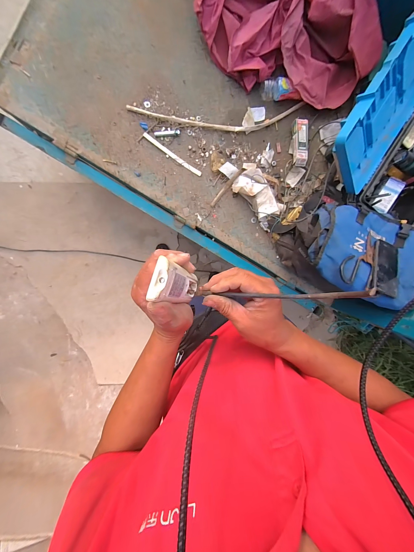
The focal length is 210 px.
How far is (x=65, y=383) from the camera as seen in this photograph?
1359 mm

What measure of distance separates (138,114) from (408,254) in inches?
39.18

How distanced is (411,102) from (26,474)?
265.0cm

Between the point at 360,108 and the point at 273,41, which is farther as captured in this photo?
the point at 273,41

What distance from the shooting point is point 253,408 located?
0.817 feet

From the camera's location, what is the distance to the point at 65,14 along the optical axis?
2.318 ft

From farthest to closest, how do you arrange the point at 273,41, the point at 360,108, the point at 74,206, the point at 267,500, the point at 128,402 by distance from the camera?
the point at 74,206, the point at 273,41, the point at 360,108, the point at 128,402, the point at 267,500

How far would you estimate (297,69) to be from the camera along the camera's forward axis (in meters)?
0.73

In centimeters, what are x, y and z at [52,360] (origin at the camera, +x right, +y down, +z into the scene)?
(-101.6, 55.3, 138.7)

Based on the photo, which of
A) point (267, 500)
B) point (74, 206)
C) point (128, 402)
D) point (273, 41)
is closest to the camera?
point (267, 500)

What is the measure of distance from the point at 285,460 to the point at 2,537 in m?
2.11

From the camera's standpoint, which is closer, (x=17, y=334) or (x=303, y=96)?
(x=303, y=96)

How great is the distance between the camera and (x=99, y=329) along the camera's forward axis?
1.37m

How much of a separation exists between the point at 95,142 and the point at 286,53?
0.72 m

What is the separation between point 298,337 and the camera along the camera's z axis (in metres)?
0.31

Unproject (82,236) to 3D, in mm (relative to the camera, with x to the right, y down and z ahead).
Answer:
(-773, -244, 1306)

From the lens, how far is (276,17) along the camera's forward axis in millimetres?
694

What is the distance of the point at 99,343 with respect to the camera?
137.6cm

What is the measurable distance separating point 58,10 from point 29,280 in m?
1.25

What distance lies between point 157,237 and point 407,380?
1.77 m

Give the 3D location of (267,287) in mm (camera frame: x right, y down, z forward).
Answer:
(77, 15, 272)

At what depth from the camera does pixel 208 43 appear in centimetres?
72.9

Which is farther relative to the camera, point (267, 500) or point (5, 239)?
point (5, 239)
